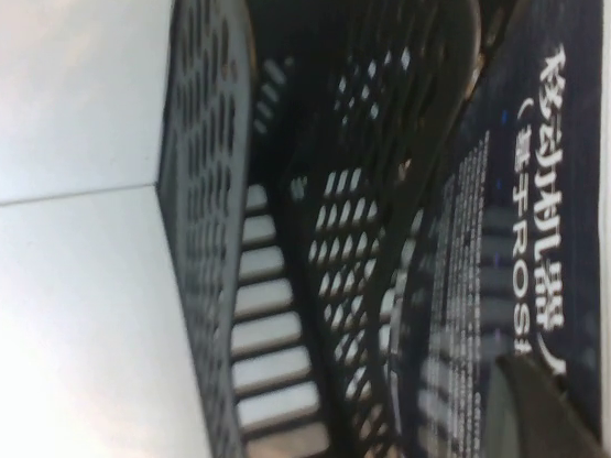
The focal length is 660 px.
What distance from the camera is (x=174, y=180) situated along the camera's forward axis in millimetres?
389

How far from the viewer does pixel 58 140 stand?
0.417 metres

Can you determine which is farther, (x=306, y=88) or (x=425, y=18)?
(x=306, y=88)

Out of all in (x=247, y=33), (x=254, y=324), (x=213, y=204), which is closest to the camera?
(x=247, y=33)

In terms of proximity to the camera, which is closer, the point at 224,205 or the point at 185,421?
the point at 224,205

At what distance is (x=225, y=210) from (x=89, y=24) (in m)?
0.132

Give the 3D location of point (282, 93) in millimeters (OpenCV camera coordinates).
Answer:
(-13, -77, 378)

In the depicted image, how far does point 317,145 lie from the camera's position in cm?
37.8

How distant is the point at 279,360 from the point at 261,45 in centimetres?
19.2

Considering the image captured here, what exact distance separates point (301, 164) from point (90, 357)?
195 millimetres

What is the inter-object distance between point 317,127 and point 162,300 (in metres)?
0.188

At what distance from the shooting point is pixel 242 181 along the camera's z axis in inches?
8.92

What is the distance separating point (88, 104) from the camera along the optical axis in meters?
0.385

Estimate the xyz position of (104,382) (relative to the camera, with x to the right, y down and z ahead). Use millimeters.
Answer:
(-134, 103, 447)

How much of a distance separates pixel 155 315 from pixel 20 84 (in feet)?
0.610

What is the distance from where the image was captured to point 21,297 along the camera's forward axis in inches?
18.02

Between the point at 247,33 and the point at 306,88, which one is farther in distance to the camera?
the point at 306,88

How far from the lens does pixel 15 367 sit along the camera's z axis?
0.438 m

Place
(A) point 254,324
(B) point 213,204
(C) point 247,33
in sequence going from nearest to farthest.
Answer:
1. (C) point 247,33
2. (B) point 213,204
3. (A) point 254,324

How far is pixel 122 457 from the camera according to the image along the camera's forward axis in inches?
16.94

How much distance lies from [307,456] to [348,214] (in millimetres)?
151

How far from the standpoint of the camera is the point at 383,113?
29.9 centimetres

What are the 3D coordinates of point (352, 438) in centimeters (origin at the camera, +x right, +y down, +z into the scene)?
(2.9, 12.8, 40.5)
